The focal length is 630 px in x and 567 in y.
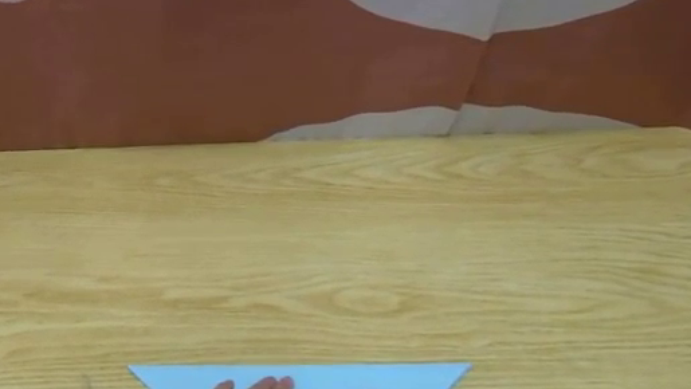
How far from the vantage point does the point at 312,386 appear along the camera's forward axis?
0.50 metres

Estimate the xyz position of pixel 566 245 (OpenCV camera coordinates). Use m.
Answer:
(0.191, 0.050, 0.629)

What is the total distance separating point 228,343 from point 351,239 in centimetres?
16.5

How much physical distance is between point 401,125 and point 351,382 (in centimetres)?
30.8

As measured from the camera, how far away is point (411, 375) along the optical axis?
1.689 ft

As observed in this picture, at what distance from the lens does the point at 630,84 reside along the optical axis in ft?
2.22

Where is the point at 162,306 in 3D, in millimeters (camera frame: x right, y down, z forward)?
(-156, 108, 532)

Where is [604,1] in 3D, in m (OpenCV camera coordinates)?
(0.210, -0.180, 0.585)

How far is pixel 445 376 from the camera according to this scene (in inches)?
20.42

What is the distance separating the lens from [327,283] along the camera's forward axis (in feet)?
1.87

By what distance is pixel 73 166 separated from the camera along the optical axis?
2.094ft

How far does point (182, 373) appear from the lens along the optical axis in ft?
1.60

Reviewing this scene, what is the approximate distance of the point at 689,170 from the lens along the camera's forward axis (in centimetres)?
71.4

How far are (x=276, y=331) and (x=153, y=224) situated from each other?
17.0cm

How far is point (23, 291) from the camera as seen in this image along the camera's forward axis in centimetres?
52.5

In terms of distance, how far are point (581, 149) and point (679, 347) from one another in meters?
0.24
